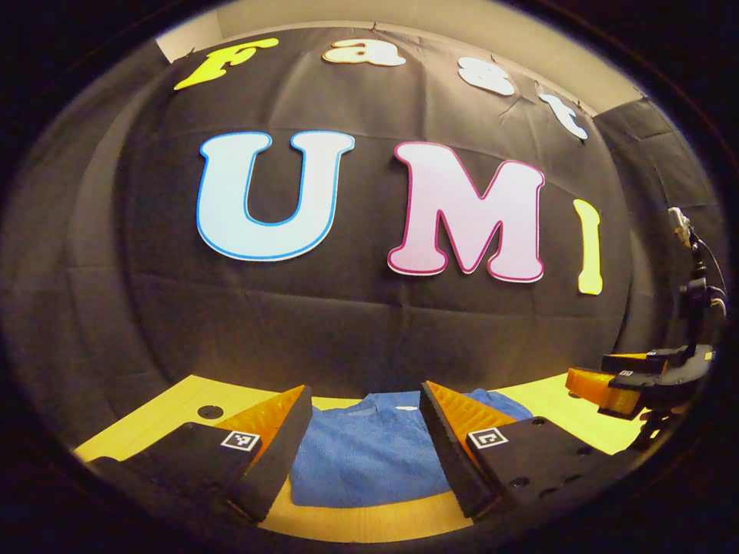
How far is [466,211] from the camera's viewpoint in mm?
442

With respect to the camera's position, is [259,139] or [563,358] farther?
[563,358]

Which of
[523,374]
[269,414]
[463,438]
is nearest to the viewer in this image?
[463,438]

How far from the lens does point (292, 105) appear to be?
41.3 centimetres

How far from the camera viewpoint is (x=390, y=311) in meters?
0.460

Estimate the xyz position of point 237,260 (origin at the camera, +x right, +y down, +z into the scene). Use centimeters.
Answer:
(-24.9, -3.7, 41.8)

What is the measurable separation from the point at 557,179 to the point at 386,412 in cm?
76.5

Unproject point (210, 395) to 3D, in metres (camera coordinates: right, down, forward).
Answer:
(-0.347, 0.293, 0.398)

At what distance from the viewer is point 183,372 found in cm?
45.2

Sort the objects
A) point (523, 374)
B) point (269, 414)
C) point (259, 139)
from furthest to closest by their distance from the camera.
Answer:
point (523, 374) > point (259, 139) > point (269, 414)

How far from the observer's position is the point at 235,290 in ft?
1.407

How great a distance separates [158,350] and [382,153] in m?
0.754

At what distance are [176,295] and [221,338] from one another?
14.9cm

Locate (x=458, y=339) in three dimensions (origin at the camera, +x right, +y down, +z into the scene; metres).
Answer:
(0.183, 0.145, 0.466)

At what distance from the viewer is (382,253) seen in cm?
44.3

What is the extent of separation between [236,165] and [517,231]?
1.989ft

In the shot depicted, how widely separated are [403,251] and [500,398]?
1.390ft

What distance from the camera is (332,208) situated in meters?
0.427

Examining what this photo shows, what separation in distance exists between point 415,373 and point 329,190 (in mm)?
452

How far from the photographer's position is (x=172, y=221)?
397 millimetres

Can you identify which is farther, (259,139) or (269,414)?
(259,139)

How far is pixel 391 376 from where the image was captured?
18.92 inches
